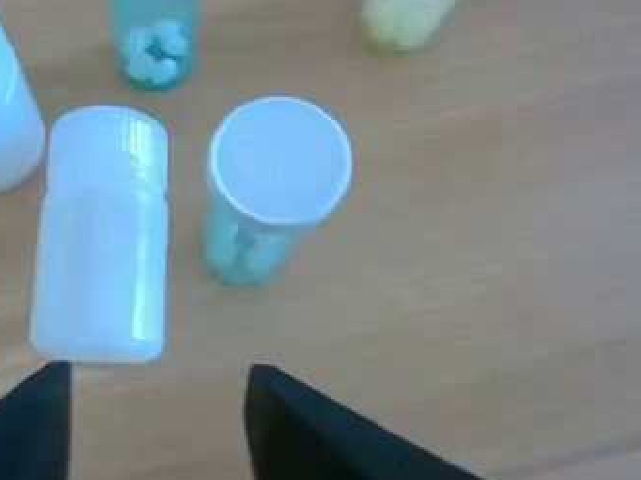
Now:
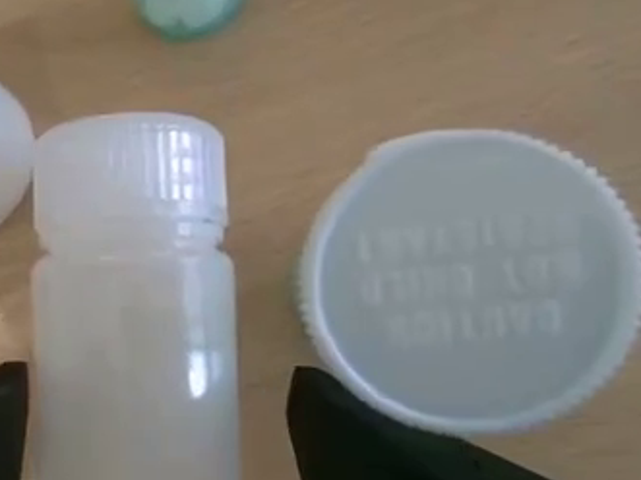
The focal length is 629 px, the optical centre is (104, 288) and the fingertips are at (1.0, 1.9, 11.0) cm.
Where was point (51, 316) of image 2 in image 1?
[50, 224]
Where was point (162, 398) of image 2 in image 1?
[121, 267]
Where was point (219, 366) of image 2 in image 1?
[156, 262]
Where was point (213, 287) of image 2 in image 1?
[156, 213]
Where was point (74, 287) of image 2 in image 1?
[70, 203]
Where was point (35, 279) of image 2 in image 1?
[42, 207]
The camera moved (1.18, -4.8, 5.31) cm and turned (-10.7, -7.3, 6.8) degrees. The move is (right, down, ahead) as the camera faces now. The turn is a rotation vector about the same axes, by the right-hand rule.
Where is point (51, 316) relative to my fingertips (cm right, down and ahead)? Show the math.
In image 1: (50, 224)
Lens distortion: small
With the camera's turn undone = (50, 224) rotated by (10.7, 7.3, -6.8) degrees = (115, 105)
Disparity in y = 105 - 316 = -211 px
Pixels from centre = 105 - 288 = -183 px
Depth = (focal length × move down - pixels from centre × move ahead) / disparity = (629 × (-4.8) - (-183) × 5.31) / (-211) = (-3019.2 - (-971.73)) / (-211) = -2047.47 / (-211) = 9.7 cm
Right of the camera = (x - centre x) × depth / focal length = (51 - 104) × 9.7 / 629 = -0.8 cm
Down from the camera = (y - centre y) × depth / focal length = (316 - 288) × 9.7 / 629 = 0.4 cm
From the fingertips = (right, down, depth) - fingertips = (-0.8, 0.4, 9.7) - (1.0, 1.9, 11.0) = (-1.8, -1.5, -1.3) cm
Between the fingers? no
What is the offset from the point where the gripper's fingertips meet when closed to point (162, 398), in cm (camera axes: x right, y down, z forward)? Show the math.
In image 1: (121, 267)
Lens distortion: small
With the camera's turn undone = (121, 267) rotated by (10.7, 7.3, -6.8) degrees = (194, 140)
Disparity in y = 140 - 398 = -258 px
Pixels from centre = 140 - 288 = -148 px
Depth = (focal length × move down - pixels from centre × move ahead) / disparity = (629 × (-4.8) - (-148) × 5.31) / (-258) = (-3019.2 - (-785.88)) / (-258) = -2233.32 / (-258) = 8.7 cm
Right of the camera = (x - centre x) × depth / focal length = (162 - 104) × 8.7 / 629 = 0.8 cm
Down from the camera = (y - centre y) × depth / focal length = (398 - 288) × 8.7 / 629 = 1.5 cm
From the fingertips = (right, down, depth) - fingertips = (0.8, 1.5, 8.7) - (1.0, 1.9, 11.0) = (-0.2, -0.4, -2.3) cm
Between the fingers? maybe
